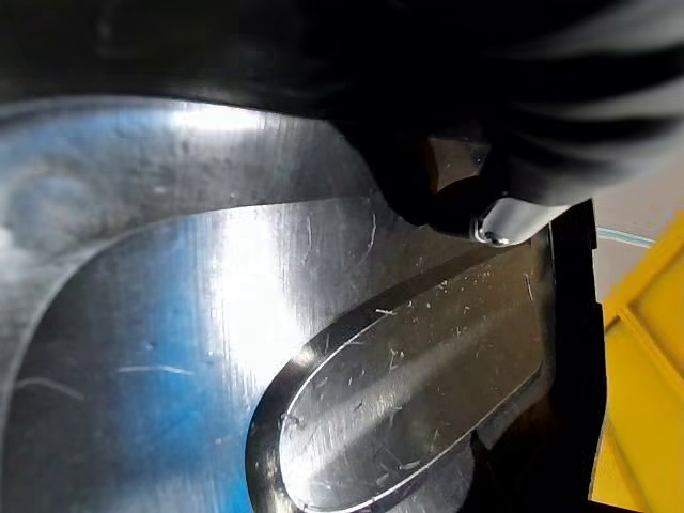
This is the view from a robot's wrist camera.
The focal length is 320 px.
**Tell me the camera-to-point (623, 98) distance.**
roughly 3.5 centimetres

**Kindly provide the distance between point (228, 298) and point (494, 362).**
roughly 10.7 centimetres

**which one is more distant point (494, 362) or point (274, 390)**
point (494, 362)

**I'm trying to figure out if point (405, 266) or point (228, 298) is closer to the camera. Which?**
point (228, 298)

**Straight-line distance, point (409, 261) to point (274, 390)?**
roughly 4.9 centimetres

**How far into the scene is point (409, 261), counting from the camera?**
roughly 9.2 centimetres

